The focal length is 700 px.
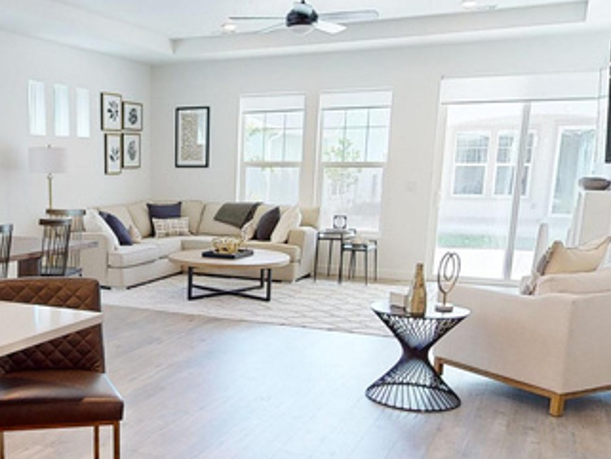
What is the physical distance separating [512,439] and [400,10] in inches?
194

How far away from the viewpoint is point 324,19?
24.3 ft

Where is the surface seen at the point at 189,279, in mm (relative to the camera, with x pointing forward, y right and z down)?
(7313, -1299, 540)

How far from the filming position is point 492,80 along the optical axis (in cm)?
856

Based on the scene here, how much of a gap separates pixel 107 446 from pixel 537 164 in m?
6.67

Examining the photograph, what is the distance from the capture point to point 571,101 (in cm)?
854

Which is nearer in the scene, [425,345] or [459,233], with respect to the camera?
[425,345]

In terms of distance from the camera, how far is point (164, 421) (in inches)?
141

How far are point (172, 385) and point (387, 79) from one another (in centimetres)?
548

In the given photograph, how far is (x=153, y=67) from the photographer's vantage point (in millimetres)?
9564

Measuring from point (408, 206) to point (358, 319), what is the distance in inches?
102

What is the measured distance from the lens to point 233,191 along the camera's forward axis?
941cm

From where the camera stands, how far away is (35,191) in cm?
735

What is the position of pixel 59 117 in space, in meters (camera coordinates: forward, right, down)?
(7.81, -2.88, -1.28)

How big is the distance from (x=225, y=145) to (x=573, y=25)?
12.9ft

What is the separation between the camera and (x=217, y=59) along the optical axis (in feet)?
30.1

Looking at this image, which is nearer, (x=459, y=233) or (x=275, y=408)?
(x=275, y=408)

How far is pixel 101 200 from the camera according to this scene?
28.2ft

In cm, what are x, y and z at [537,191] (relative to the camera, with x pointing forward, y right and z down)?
(870, 235, -33)

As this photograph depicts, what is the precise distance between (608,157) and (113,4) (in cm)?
448
